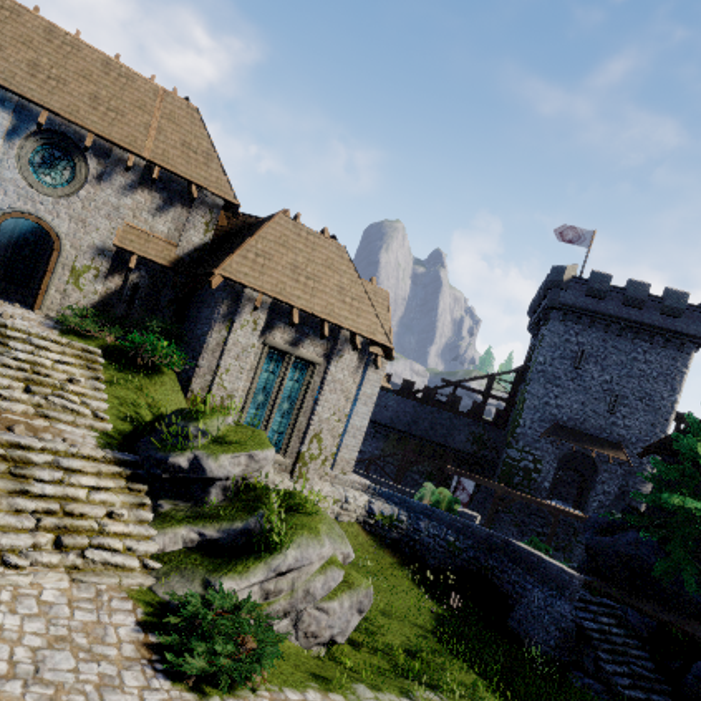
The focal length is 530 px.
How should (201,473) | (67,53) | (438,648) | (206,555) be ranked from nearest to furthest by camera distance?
(206,555), (201,473), (438,648), (67,53)

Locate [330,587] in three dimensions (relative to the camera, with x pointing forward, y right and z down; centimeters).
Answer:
(1086, -44, 501)

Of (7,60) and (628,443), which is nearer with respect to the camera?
(7,60)

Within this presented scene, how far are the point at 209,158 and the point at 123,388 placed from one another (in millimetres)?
9457

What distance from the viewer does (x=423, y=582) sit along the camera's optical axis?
756 inches

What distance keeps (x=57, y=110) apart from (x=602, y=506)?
39821 mm

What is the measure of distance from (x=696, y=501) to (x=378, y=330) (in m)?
13.4

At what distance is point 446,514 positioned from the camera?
20.6 metres

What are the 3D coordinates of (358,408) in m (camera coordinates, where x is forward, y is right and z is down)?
(23.04, 0.30, 2.59)

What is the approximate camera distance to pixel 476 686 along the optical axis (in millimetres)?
12376

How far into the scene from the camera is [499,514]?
129ft

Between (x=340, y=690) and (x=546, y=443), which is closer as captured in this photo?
(x=340, y=690)

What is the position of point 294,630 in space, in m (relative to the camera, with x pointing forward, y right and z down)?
(10.69, -1.19, 5.88)

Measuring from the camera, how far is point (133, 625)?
26.6 feet

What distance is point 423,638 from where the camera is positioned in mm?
14275

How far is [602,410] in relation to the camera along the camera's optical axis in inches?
1572

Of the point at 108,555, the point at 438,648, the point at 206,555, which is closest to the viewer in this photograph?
the point at 108,555

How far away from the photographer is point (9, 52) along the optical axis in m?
15.7

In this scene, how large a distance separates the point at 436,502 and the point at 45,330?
1604 centimetres

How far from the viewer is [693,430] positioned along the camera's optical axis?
2169 cm

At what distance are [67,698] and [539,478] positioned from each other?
38263 mm

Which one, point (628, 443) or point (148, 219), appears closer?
point (148, 219)

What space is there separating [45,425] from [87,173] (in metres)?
9.47
